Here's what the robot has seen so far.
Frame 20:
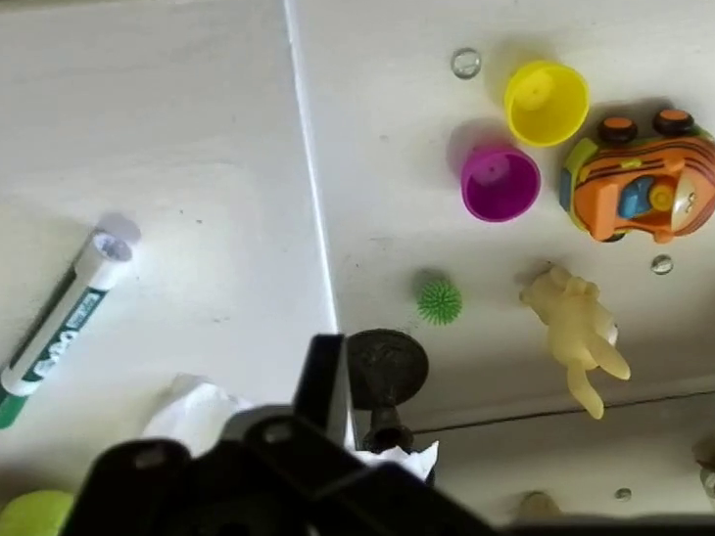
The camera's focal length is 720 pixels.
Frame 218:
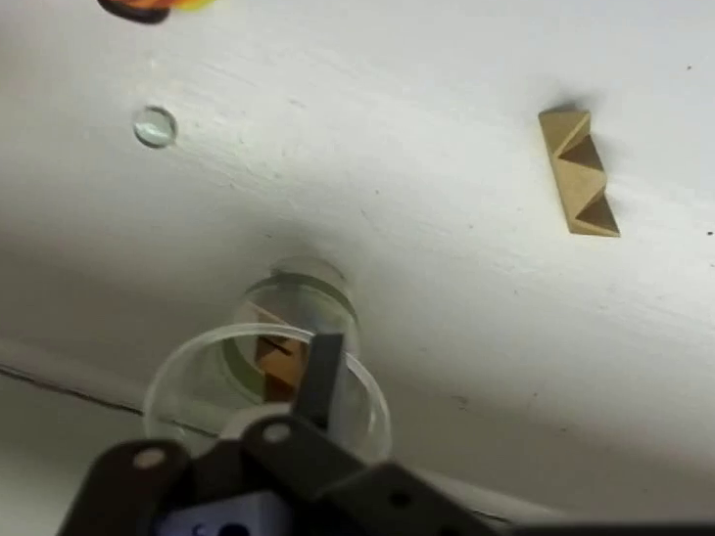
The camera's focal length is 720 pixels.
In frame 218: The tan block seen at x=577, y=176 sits 13.0 inches from the camera.
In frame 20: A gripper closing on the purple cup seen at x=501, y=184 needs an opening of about 2.4 inches.
